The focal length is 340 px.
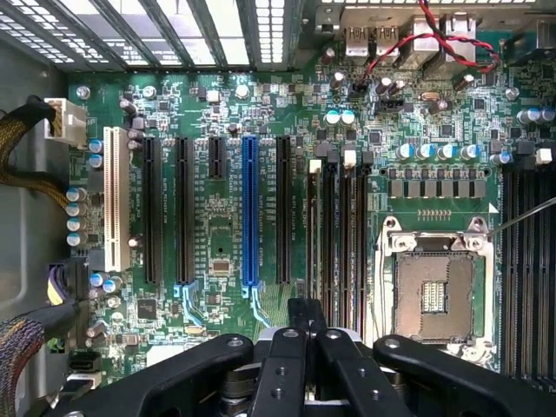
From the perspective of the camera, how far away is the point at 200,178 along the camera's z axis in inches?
8.51

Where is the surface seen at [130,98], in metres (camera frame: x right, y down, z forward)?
(-0.092, -0.072, 0.214)

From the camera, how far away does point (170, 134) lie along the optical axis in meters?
0.21

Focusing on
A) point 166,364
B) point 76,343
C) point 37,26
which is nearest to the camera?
point 166,364

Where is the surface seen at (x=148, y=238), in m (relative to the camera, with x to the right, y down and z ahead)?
(-0.079, 0.016, 0.208)

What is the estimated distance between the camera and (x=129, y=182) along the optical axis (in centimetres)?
21.3

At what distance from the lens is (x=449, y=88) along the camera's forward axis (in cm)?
21.5

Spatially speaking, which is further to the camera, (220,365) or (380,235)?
(380,235)

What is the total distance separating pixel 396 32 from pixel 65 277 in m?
0.24

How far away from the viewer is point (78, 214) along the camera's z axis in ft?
0.68

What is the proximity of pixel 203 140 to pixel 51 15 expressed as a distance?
9.4 centimetres

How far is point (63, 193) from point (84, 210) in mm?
16

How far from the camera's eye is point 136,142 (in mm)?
205

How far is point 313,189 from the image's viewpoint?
0.21 metres

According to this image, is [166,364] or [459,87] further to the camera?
[459,87]

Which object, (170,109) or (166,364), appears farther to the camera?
(170,109)

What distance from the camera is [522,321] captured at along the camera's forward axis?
21.5 centimetres

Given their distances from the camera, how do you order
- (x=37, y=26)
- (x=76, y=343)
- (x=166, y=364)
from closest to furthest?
(x=166, y=364)
(x=37, y=26)
(x=76, y=343)

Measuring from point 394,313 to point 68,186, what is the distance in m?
0.22

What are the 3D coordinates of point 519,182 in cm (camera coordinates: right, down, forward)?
(15.4, -1.9, 21.4)

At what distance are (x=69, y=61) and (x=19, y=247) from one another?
0.11 metres

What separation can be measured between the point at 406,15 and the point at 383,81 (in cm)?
3.5

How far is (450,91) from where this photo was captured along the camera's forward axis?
0.21 meters
